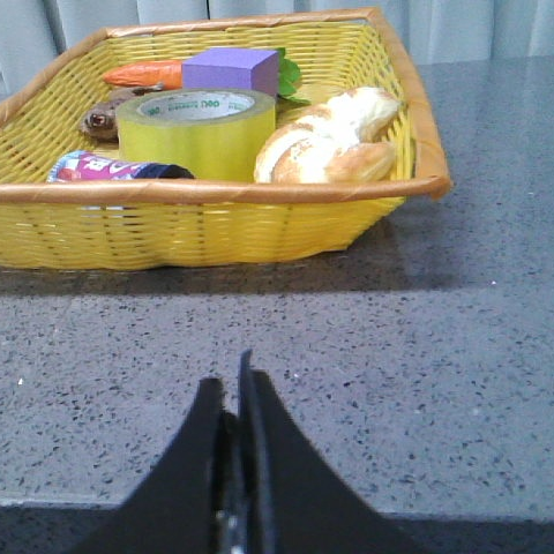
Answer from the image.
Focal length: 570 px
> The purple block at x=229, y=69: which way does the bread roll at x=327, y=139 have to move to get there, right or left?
Left.
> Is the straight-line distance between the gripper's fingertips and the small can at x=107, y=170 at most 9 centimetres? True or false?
False.
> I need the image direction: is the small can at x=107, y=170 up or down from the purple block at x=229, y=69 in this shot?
Down.
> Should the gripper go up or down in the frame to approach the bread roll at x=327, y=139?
Up.
